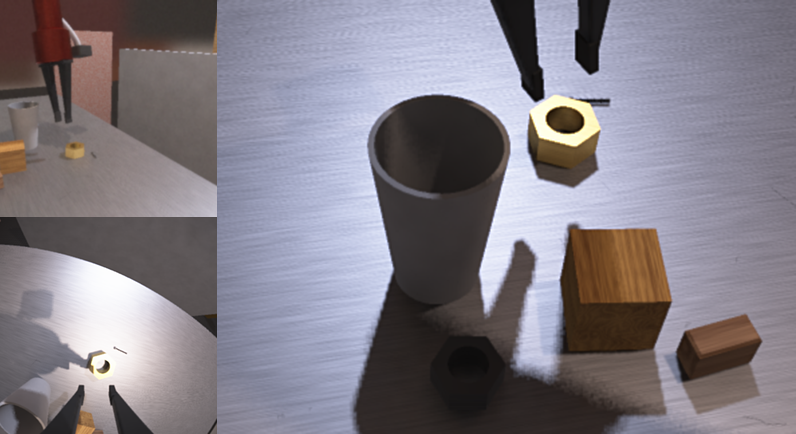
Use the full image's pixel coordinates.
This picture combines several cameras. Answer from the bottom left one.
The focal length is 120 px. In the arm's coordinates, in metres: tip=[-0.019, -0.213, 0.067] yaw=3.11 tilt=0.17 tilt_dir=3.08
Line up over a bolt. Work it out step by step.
Bolt: pixel (115, 348)
Going straight down, the gripper lands at: (89, 370)
Gap right in the picture ≈ 0.045 m
Gap up in the picture ≈ 0.040 m
Picture right, in the arm's axes = (cos(yaw), sin(yaw)) = (cos(3.11), sin(3.11)) = (-1.000, 0.032)
Picture up, in the arm's axes = (-sin(yaw), cos(yaw)) = (-0.032, -1.000)
Move = gap right × picture right + gap up × picture up = 0.045 × (-1.000, 0.032) + 0.040 × (-0.032, -1.000) = (-0.046, -0.039) m
New position = tip + move = (-0.019, -0.213) + (-0.046, -0.039) = (-0.065, -0.252) m
Length of the move = √((-0.046)² + (-0.039)²) = 0.060 m
Already lined up (within 0.02 m)? 0.060 ≥ 0.02, so no
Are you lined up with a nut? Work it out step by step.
Nut: pixel (105, 370)
Going straight down, the gripper lands at: (89, 370)
Gap right in the picture ≈ 0.027 m
Gap up in the picture ≈ 0.004 m
Picture right, in the arm's axes = (cos(yaw), sin(yaw)) = (cos(3.11), sin(3.11)) = (-1.000, 0.032)
Picture up, in the arm's axes = (-sin(yaw), cos(yaw)) = (-0.032, -1.000)
Move = gap right × picture right + gap up × picture up = 0.027 × (-1.000, 0.032) + 0.004 × (-0.032, -1.000) = (-0.027, -0.003) m
New position = tip + move = (-0.019, -0.213) + (-0.027, -0.003) = (-0.046, -0.216) m
Length of the move = √((-0.027)² + (-0.003)²) = 0.027 m
Lined up (within 0.02 m)? 0.027 ≥ 0.02, so no
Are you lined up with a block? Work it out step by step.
Block: pixel (84, 427)
Going straight down, the gripper lands at: (89, 370)
Gap right in the picture ≈ -0.015 m
Gap up in the picture ≈ -0.088 m
Picture right, in the arm's axes = (cos(yaw), sin(yaw)) = (cos(3.11), sin(3.11)) = (-1.000, 0.032)
Picture up, in the arm's axes = (-sin(yaw), cos(yaw)) = (-0.032, -1.000)
Move = gap right × picture right + gap up × picture up = -0.015 × (-1.000, 0.032) + (-0.088) × (-0.032, -1.000) = (0.018, 0.088) m
New position = tip + move = (-0.019, -0.213) + (0.018, 0.088) = (-0.001, -0.125) m
Length of the move = √(0.018² + 0.088²) = 0.090 m
Lined up (within 0.02 m)? 0.090 ≥ 0.02, so no
